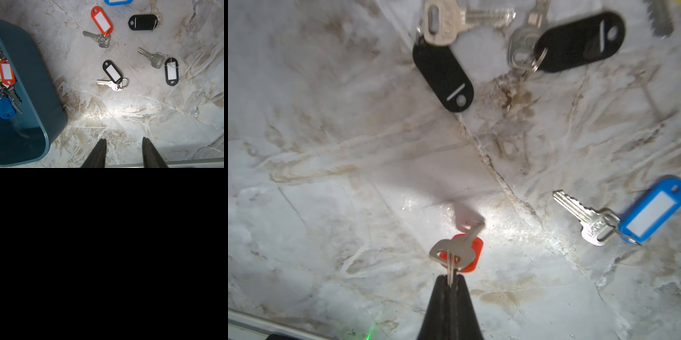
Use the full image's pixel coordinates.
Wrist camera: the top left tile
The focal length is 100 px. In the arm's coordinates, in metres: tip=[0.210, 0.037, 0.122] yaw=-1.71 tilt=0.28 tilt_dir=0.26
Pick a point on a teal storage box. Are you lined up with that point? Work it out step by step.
Teal storage box: pixel (36, 91)
Where the gripper would land: (131, 102)
Offset right in the image ≈ -0.154 m
Offset up in the image ≈ 0.030 m
Image right, in the arm's axes = (cos(yaw), sin(yaw)) = (cos(-1.71), sin(-1.71)) = (-0.139, -0.990)
Image up, in the arm's axes = (-sin(yaw), cos(yaw)) = (0.990, -0.139)
Move = offset right × image right + offset up × image up = -0.154 × (-0.139, -0.990) + 0.030 × (0.990, -0.139) = (0.051, 0.148) m
Goal = tip + move = (0.210, 0.037) + (0.051, 0.148) = (0.261, 0.185) m
Length of the move = √(0.051² + 0.148²) = 0.157 m
Lined up (within 0.02 m)? 0.157 ≥ 0.02, so no
